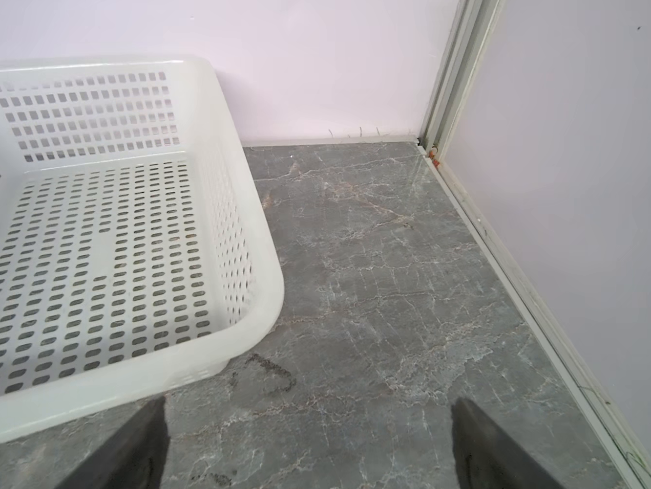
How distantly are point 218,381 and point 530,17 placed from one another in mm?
440

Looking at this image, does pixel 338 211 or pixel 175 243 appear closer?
pixel 175 243

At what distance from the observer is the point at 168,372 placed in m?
0.144

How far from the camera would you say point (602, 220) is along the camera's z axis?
0.294 meters

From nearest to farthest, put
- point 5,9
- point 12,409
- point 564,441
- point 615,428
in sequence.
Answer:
point 12,409 < point 564,441 < point 615,428 < point 5,9

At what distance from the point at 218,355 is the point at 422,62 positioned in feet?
1.477

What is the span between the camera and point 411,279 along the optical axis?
321mm

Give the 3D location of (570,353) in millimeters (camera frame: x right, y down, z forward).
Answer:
(215, 89, 305)

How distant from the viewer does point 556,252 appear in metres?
0.340

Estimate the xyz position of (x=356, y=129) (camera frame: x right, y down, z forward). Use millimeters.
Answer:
(47, -167, 502)

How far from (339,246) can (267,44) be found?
25.6cm

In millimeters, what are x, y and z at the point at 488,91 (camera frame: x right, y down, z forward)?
(199, -177, 409)

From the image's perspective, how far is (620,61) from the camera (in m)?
0.268

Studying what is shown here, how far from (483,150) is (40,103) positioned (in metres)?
0.511

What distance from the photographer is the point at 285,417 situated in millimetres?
235

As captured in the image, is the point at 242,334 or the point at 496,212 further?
the point at 496,212

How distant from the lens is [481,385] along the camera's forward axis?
265 millimetres

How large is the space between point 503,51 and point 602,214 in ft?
0.669

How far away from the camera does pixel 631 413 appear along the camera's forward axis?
287 mm

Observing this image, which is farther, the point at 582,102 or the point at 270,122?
the point at 270,122

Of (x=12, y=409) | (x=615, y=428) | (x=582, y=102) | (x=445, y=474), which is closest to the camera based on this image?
(x=12, y=409)

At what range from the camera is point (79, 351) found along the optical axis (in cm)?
23.9

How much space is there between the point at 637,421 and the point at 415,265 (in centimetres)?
20.3
